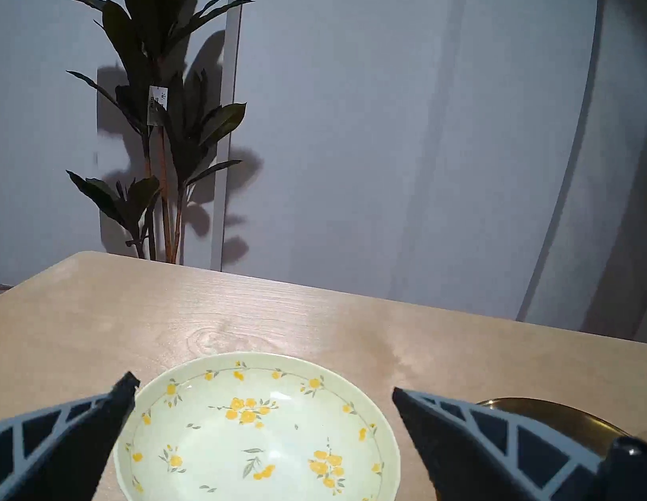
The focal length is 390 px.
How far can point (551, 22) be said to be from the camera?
4.251ft

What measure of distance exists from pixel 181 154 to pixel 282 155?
45.0 centimetres

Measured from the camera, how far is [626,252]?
1736 mm

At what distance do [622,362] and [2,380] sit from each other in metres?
0.704

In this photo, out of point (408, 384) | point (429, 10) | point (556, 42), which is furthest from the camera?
point (429, 10)

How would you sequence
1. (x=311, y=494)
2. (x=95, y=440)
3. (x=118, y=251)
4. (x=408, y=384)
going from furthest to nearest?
(x=118, y=251) > (x=408, y=384) > (x=311, y=494) > (x=95, y=440)

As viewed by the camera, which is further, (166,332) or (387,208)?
(387,208)

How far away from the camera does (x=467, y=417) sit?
0.083m

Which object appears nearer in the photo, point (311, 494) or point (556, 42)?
point (311, 494)

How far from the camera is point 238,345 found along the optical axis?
1.261ft

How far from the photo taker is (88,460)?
75 mm

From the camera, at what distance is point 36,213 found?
1.699 metres

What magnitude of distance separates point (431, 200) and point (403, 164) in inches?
9.21

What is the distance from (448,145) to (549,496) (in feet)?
4.903

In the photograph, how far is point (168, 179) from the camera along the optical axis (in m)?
1.415

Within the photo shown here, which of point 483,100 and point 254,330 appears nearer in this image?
point 254,330

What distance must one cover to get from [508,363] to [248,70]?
147.6 cm

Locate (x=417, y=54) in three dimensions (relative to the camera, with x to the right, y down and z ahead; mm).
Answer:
(367, -754, 1512)

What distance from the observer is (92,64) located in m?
1.502

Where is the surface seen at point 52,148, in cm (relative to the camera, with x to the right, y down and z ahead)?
(-123.6, -49.5, 160.6)

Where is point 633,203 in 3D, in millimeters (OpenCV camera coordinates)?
(1394, -228, 1668)

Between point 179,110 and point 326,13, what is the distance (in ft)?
2.239

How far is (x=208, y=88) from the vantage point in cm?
136.3
